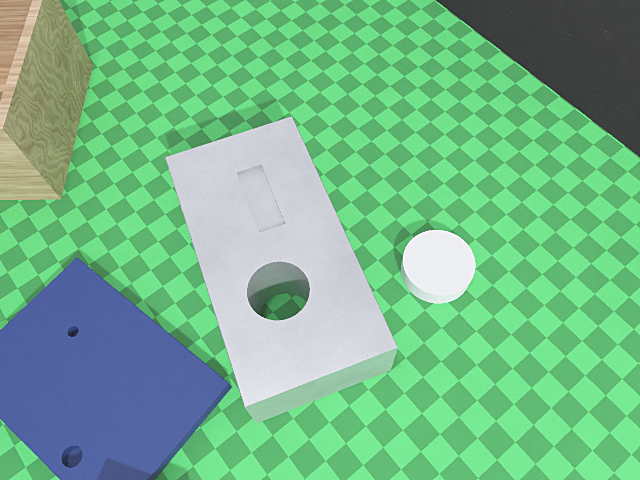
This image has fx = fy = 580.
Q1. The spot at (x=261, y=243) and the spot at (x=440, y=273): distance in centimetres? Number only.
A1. 12.4

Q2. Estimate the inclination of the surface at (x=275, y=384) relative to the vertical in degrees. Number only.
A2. 90

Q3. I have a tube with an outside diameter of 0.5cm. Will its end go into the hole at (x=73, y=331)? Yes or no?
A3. Yes

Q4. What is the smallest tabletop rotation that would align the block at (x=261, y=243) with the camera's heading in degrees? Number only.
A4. 18

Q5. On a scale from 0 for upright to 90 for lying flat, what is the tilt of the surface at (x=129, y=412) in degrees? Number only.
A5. 90

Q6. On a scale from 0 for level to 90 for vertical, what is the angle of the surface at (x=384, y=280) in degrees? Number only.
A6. 0

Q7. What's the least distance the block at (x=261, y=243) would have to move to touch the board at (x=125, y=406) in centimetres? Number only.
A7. 0.8

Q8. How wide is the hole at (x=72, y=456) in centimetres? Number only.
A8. 1.3

